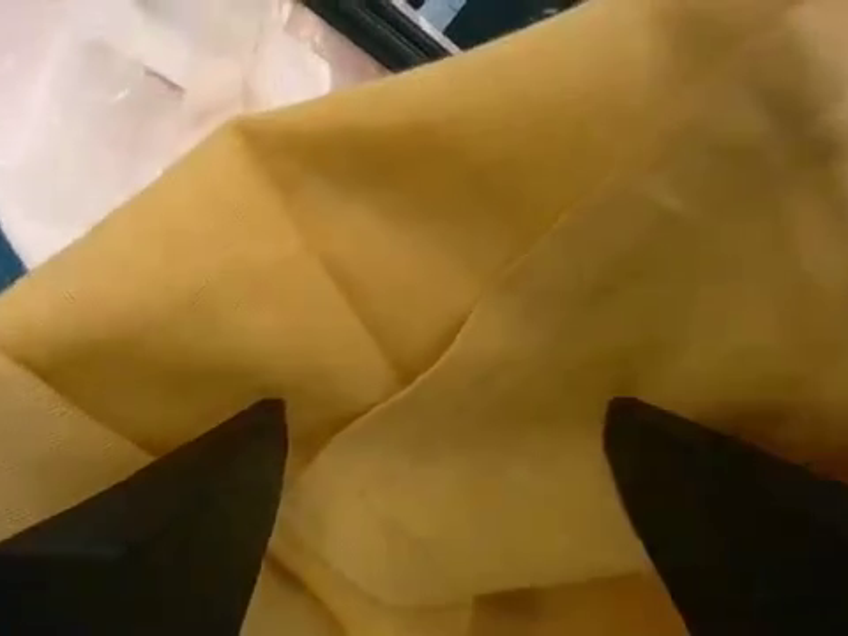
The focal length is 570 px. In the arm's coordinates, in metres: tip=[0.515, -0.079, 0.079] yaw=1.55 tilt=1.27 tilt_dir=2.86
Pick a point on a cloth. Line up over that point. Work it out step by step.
Cloth: pixel (619, 209)
Going straight down, the gripper lands at: (357, 478)
Offset right in the image: about -0.002 m
Offset up in the image: about 0.015 m
Image right, in the arm's axes = (cos(yaw), sin(yaw)) = (cos(1.55), sin(1.55)) = (0.021, 1.000)
Image up, in the arm's axes = (-sin(yaw), cos(yaw)) = (-1.000, 0.021)
Move = offset right * image right + offset up * image up = -0.002 * (0.021, 1.000) + 0.015 * (-1.000, 0.021) = (-0.015, -0.002) m
Goal = tip + move = (0.515, -0.079) + (-0.015, -0.002) = (0.500, -0.081) m
Length of the move = sqrt((-0.015)^2 + (-0.002)^2) = 0.015 m
Lined up before moving (within 0.02 m)? 0.015 < 0.02, so yes
